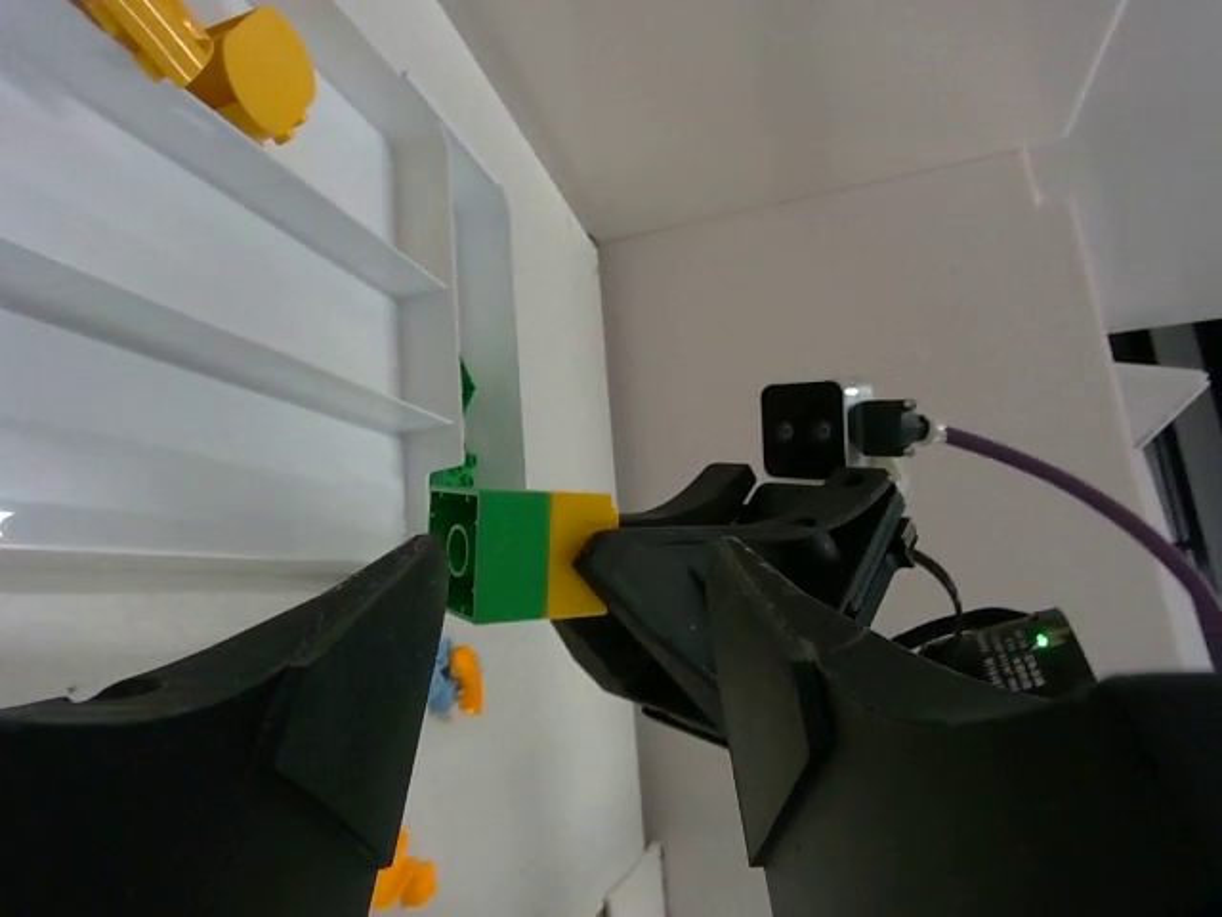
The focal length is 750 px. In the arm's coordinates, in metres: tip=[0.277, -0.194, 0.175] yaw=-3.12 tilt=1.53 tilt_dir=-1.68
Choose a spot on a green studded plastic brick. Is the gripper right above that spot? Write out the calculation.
Green studded plastic brick: at (493, 533)
Going straight down, the gripper lands: left of the image
Gap right in the image ≈ 0.012 m
Gap up in the image ≈ 0.014 m
Image right, in the arm's axes = (cos(yaw), sin(yaw)) = (cos(-3.12), sin(-3.12)) = (-1.000, -0.022)
Image up, in the arm's axes = (-sin(yaw), cos(yaw)) = (0.022, -1.000)
Move = gap right * image right + gap up * image up = 0.012 * (-1.000, -0.022) + 0.014 * (0.022, -1.000) = (-0.012, -0.014) m
New position = tip + move = (0.277, -0.194) + (-0.012, -0.014) = (0.265, -0.208) m
Length of the move = sqrt((-0.012)^2 + (-0.014)^2) = 0.018 m
Lined up (within 0.02 m)? 0.018 < 0.02, so yes
